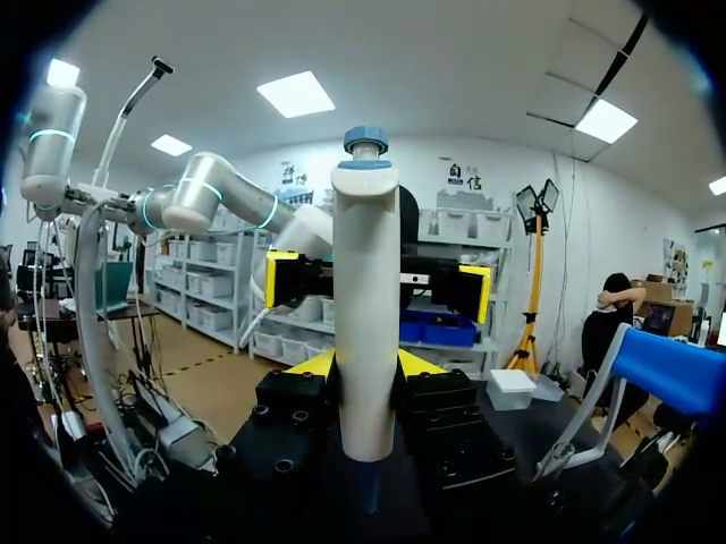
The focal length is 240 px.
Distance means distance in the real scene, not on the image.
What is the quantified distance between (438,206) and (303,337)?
186.2cm

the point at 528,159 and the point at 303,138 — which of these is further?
the point at 303,138

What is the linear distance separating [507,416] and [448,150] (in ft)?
8.34

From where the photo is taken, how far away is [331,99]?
6.208 feet

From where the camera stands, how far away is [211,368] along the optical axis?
1725 millimetres

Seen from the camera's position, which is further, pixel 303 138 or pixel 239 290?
pixel 303 138

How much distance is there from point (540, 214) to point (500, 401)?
1.58m

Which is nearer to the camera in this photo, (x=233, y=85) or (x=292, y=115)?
(x=233, y=85)

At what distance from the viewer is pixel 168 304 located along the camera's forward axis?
2725mm

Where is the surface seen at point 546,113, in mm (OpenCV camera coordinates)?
(1673, -1413, 1427)

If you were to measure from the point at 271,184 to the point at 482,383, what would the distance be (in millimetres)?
3099

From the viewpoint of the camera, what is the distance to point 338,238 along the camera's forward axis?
0.280 ft

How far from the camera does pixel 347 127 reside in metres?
2.41

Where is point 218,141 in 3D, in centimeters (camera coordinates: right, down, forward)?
(-212.2, -175.6, 258.3)

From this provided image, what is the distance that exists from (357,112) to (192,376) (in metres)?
2.97

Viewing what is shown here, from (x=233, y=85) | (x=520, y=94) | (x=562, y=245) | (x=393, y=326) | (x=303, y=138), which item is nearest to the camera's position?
(x=393, y=326)

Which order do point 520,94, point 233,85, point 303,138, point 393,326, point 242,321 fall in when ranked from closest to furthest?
point 393,326 → point 520,94 → point 233,85 → point 242,321 → point 303,138

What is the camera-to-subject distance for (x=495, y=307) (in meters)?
2.04

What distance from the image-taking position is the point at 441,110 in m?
1.89

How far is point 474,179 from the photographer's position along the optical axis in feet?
7.29

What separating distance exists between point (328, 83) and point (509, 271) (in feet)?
7.29

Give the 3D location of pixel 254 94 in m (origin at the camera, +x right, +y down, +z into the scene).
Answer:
(-1.118, -1.683, 1.729)

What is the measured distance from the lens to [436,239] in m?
1.79
